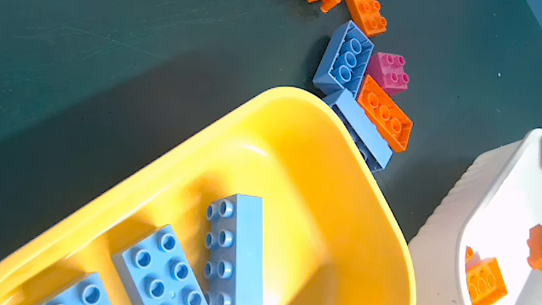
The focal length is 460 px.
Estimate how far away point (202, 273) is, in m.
0.282
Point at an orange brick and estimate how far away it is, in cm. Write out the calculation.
Position in the image: (382, 101)
Endpoints: (362, 82), (407, 143)
Apparent size = √((407 − 362)² + (143 − 82)²) = 76 px
Actual size ≈ 6.7 cm
Distance from the camera = focal length × actual size / apparent size = 460 × 6.7 / 76 = 40.6 cm
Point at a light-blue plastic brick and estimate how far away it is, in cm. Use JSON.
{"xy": [155, 269], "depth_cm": 24.7}
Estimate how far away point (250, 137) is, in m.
0.318
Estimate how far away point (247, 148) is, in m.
0.319
